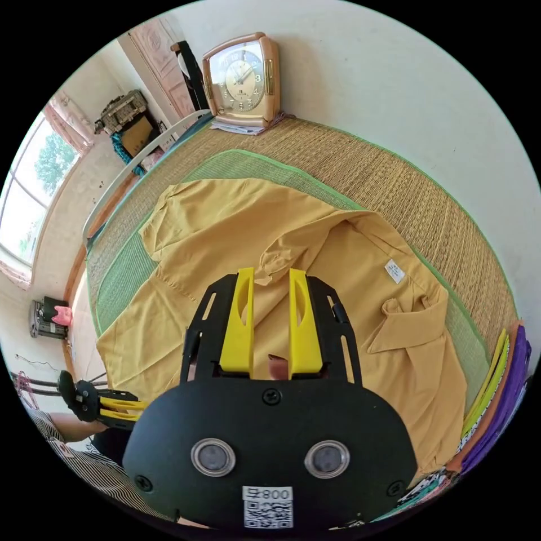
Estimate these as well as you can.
[INFO] depth to the spot at (325,209): 0.227 m
[INFO] viewer distance to the spot at (134,274): 0.280 m
[INFO] camera-to-spot at (331,360) distance: 0.061 m
[INFO] the spot at (285,160) minus the spot at (387,212) depth: 0.070 m
